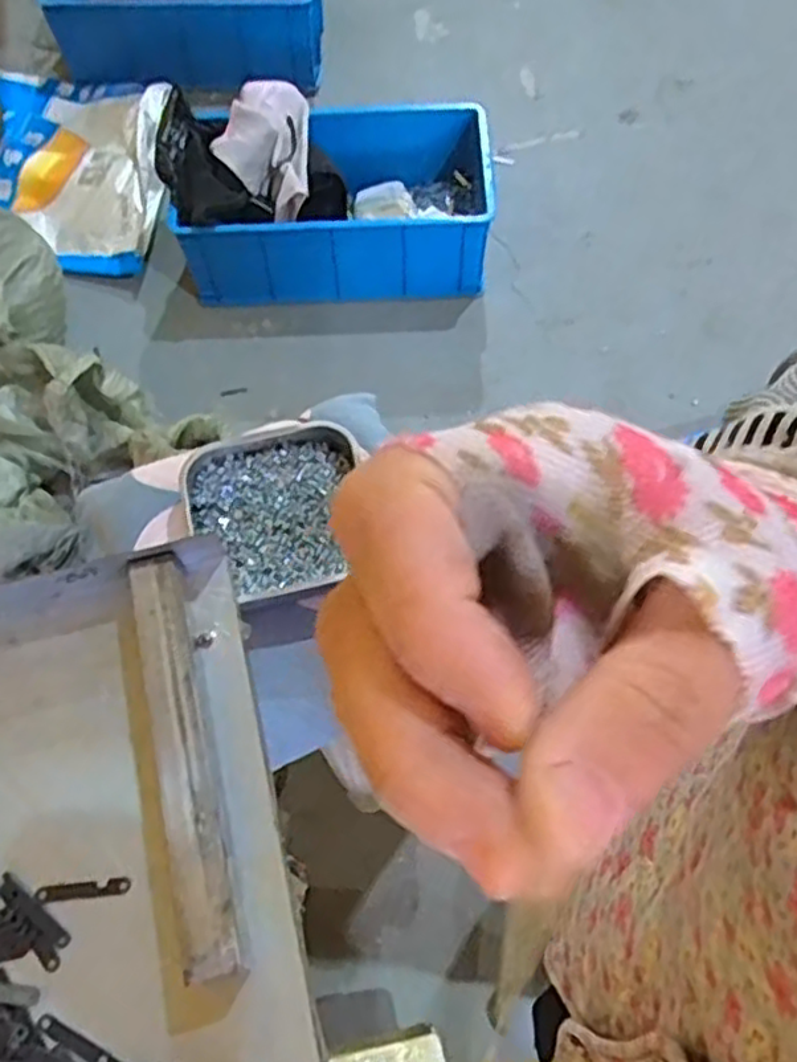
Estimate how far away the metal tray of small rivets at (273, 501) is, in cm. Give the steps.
Endpoints: (186, 464), (360, 463)
Real span ≈ 17.3 cm
Apparent span = √((360 − 186)² + (464 − 463)²) = 174 px
Focal length ≈ 810 px
Depth = focal length × real span / apparent span = 810 × 17.3 / 174 = 80.5 cm
